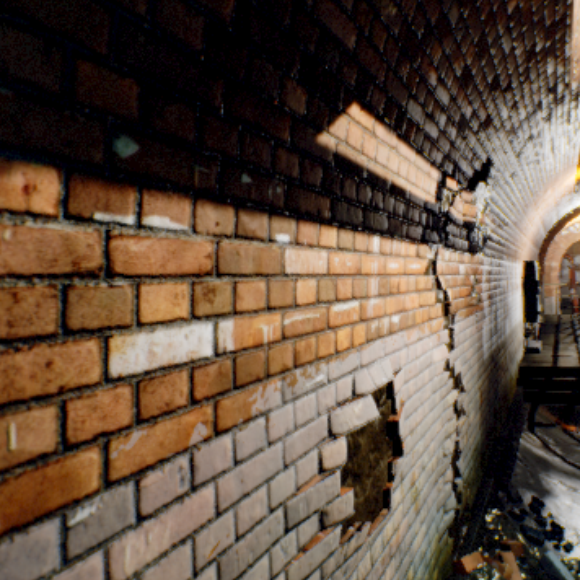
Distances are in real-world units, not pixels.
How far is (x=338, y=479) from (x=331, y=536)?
0.18 meters

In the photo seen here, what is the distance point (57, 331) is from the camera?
879 mm

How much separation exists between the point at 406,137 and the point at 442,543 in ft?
8.30

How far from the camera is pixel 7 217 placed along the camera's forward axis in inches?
31.5

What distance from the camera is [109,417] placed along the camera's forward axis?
976 mm

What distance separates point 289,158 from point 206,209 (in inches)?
15.9

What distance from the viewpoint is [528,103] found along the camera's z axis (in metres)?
4.30

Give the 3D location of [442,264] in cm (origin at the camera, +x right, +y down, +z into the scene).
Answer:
(104, -18, 340)

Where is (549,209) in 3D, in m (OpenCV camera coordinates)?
(6.21, -1.93, 11.65)

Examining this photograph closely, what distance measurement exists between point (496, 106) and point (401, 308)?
2.02 m

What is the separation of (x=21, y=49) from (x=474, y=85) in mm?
2830

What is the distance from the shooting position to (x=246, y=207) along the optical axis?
132 cm

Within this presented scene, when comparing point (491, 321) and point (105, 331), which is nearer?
point (105, 331)

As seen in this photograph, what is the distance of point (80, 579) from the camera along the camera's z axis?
3.04 ft

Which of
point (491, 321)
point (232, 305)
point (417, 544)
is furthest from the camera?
point (491, 321)

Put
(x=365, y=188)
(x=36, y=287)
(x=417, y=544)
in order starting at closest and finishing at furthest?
(x=36, y=287), (x=365, y=188), (x=417, y=544)

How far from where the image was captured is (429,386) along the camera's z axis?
122 inches

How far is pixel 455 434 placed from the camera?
3583 mm

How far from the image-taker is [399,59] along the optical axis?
2046mm

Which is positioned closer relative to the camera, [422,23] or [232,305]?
[232,305]

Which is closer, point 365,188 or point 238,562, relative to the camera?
point 238,562

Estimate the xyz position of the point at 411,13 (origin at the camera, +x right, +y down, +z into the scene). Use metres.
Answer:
(0.48, -1.08, 1.97)

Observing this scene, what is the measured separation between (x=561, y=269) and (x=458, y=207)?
118ft
